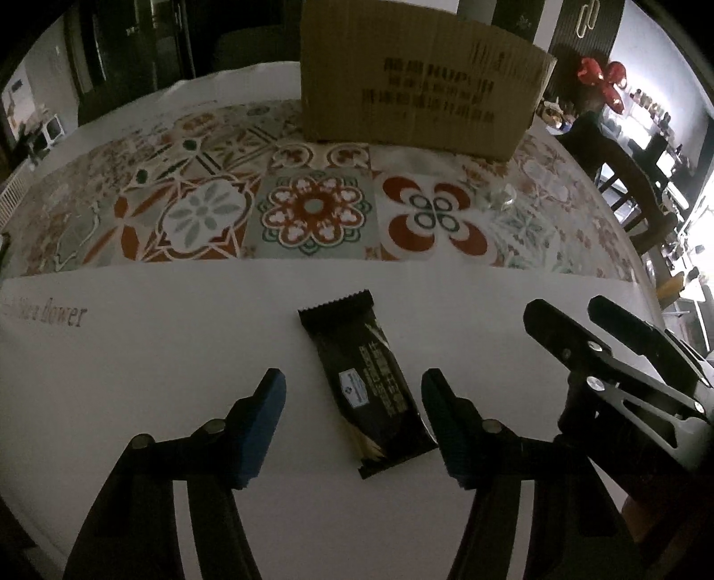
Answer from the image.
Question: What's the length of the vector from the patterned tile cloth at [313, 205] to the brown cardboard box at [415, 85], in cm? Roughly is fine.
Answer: Somewhere around 14 centimeters.

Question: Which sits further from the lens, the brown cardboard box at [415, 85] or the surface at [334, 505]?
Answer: The brown cardboard box at [415, 85] is further away.

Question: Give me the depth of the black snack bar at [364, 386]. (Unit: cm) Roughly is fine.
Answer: I'd estimate 12 centimeters.

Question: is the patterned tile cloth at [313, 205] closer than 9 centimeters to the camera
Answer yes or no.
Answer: No.

